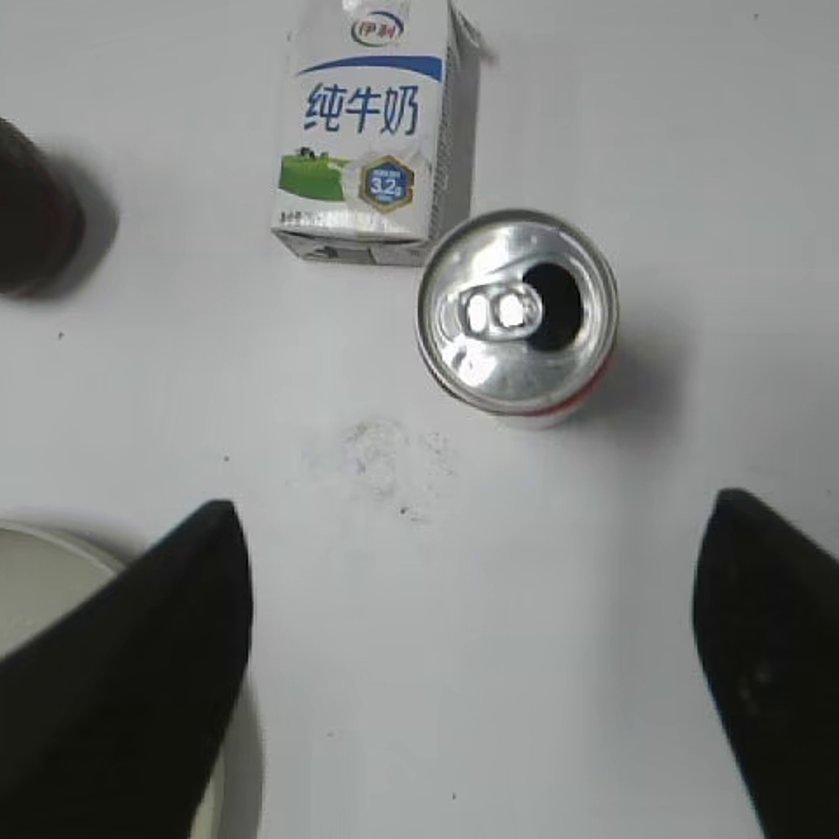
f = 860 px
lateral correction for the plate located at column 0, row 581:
Left.
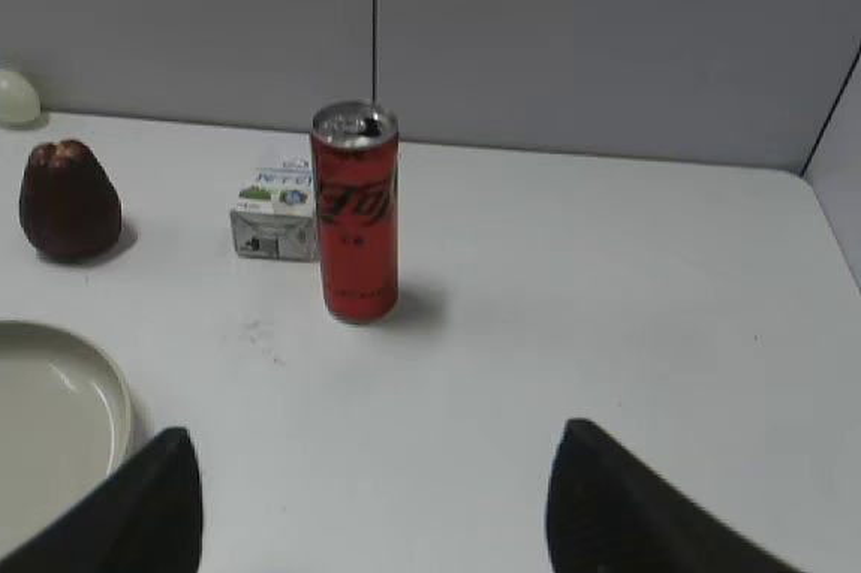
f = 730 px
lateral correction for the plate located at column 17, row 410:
Left.
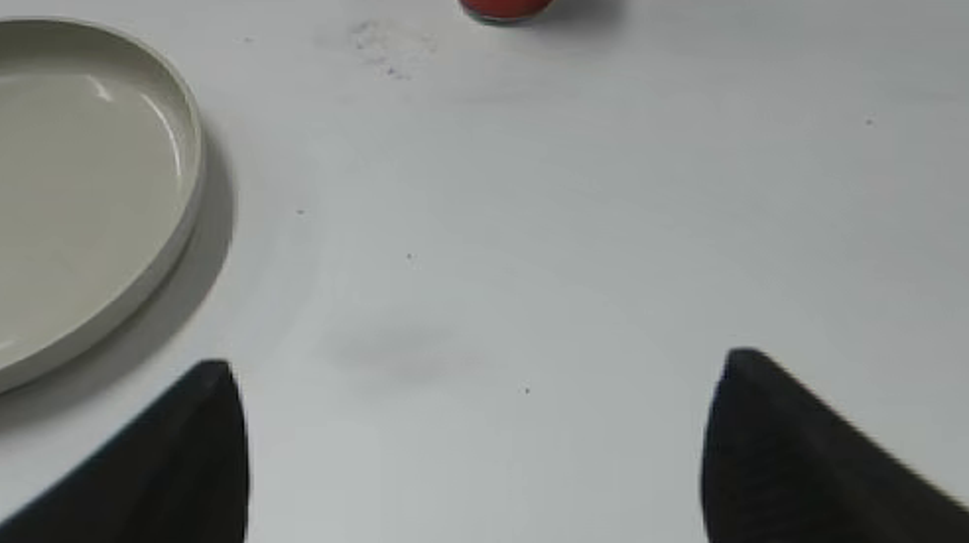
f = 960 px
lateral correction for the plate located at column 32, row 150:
Left.
